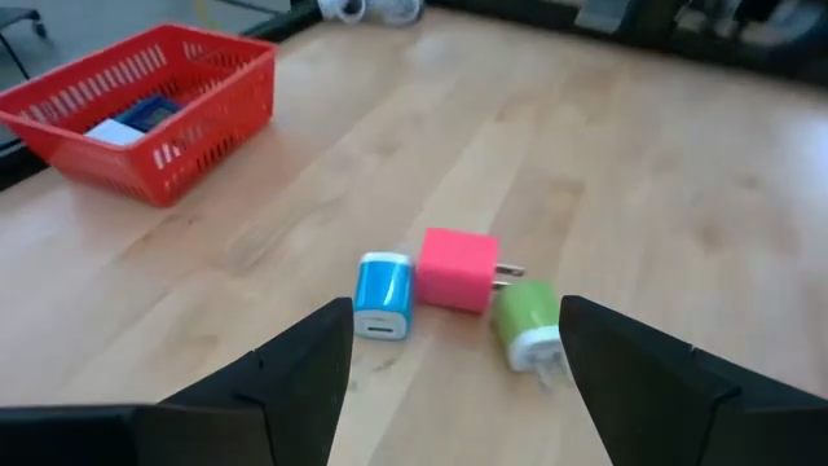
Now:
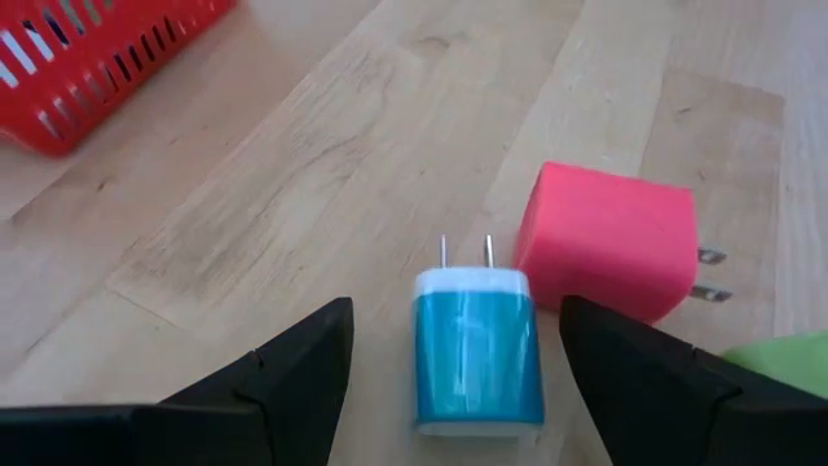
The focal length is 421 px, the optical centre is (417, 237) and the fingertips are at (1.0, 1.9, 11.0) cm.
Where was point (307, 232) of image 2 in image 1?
[306, 248]
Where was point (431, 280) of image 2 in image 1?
[369, 256]
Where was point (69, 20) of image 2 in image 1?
[189, 137]
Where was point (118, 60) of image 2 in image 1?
[204, 155]
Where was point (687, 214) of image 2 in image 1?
[493, 250]
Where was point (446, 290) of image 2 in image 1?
[375, 261]
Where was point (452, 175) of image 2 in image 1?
[388, 221]
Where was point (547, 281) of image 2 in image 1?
[424, 285]
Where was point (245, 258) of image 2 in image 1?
[271, 260]
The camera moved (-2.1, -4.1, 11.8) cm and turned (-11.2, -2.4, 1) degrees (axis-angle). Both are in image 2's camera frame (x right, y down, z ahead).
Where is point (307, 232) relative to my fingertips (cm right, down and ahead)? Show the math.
Same point in image 1: (306, 248)
Lens distortion: small
Corrected for the turn = (306, 248) rotated by (11.2, 2.4, -1) degrees = (323, 167)
Parallax in y = 167 - 232 = -65 px
Pixels from centre = 167 - 237 = -70 px
Depth = (focal length * move down - pixels from centre * move ahead) / parallax = (421 * (-4.1) - (-70) * 11.8) / (-65) = (-1726.1 - (-826)) / (-65) = -900.1 / (-65) = 13.8 cm
Right of the camera = (x - centre x) * depth / focal length = (307 - 417) * 13.8 / 421 = -3.6 cm
Down from the camera = (y - centre y) * depth / focal length = (232 - 237) * 13.8 / 421 = -0.2 cm
Offset = (right, down, depth) - fingertips = (-3.6, -0.2, 13.8) - (1.0, 1.9, 11.0) = (-4.6, -2.1, 2.8) cm
Between the fingers? no
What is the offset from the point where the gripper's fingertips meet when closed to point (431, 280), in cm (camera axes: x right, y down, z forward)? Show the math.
Same point in image 1: (369, 256)
Lens distortion: small
Corrected for the turn = (369, 256) rotated by (11.2, 2.4, -1) degrees = (386, 174)
Parallax in y = 174 - 280 = -106 px
Pixels from centre = 174 - 237 = -63 px
Depth = (focal length * move down - pixels from centre * move ahead) / parallax = (421 * (-4.1) - (-63) * 11.8) / (-106) = (-1726.1 - (-743.4)) / (-106) = -982.7 / (-106) = 9.3 cm
Right of the camera = (x - centre x) * depth / focal length = (431 - 417) * 9.3 / 421 = 0.3 cm
Down from the camera = (y - centre y) * depth / focal length = (280 - 237) * 9.3 / 421 = 0.9 cm
Offset = (right, down, depth) - fingertips = (0.3, 0.9, 9.3) - (1.0, 1.9, 11.0) = (-0.7, -1.0, -1.7) cm
Between the fingers? maybe
